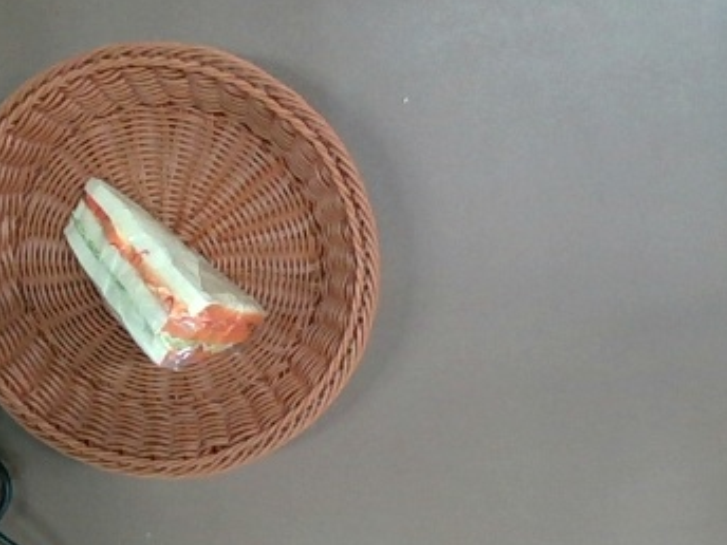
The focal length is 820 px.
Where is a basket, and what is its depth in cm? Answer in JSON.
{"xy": [208, 142], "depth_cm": 56.3}
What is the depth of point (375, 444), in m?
0.63
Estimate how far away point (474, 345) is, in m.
0.61
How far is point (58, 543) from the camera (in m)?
0.65
